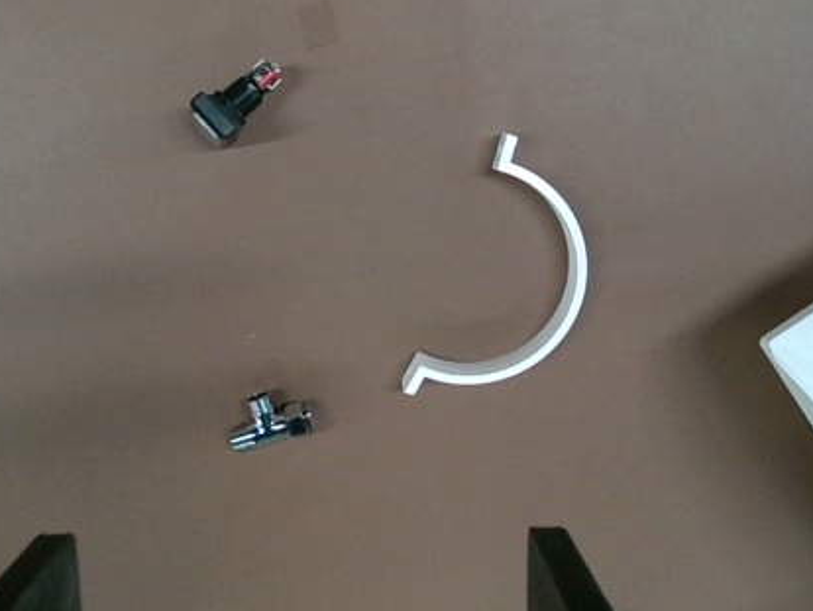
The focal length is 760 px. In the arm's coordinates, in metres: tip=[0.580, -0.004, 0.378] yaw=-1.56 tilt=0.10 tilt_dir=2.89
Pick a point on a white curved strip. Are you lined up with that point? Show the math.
White curved strip: pixel (425, 368)
Where the gripper would land: (354, 249)
Gap right in the picture ≈ 0.049 m
Gap up in the picture ≈ -0.083 m
Picture right, in the arm's axes = (cos(yaw), sin(yaw)) = (cos(-1.56), sin(-1.56)) = (0.011, -1.000)
Picture up, in the arm's axes = (-sin(yaw), cos(yaw)) = (1.000, 0.011)
Move = gap right · picture right + gap up · picture up = 0.049 · (0.011, -1.000) + (-0.083) · (1.000, 0.011) = (-0.082, -0.050) m
Target = tip + move = (0.580, -0.004) + (-0.082, -0.050) = (0.498, -0.054) m
Distance to move = √((-0.082)² + (-0.050)²) = 0.096 m
Lined up (within 0.02 m)? 0.096 ≥ 0.02, so no
